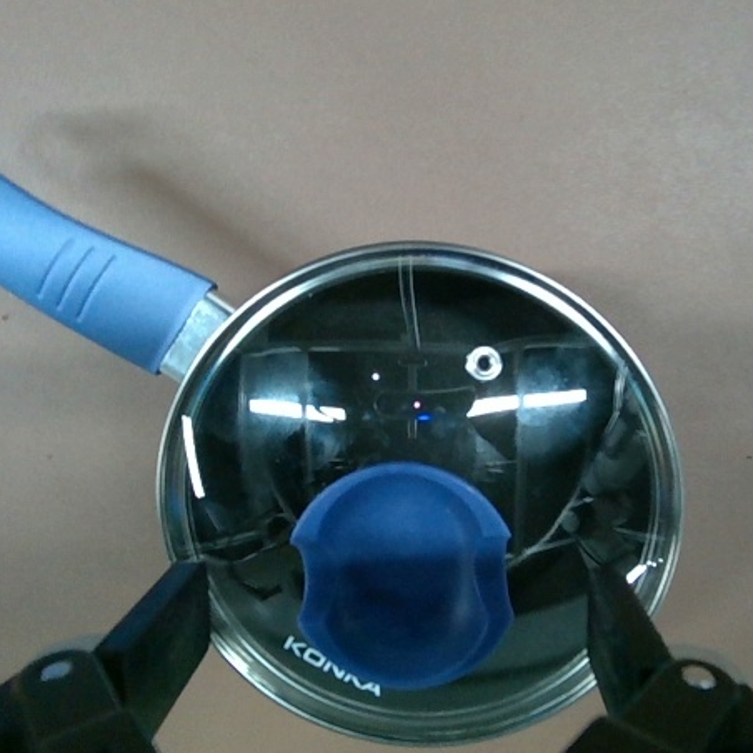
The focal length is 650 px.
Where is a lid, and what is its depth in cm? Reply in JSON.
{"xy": [443, 362], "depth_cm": 19.8}
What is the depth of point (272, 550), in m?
0.210
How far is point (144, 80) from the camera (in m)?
0.277
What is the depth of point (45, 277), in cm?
19.7
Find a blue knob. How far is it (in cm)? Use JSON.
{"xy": [407, 607], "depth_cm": 17.4}
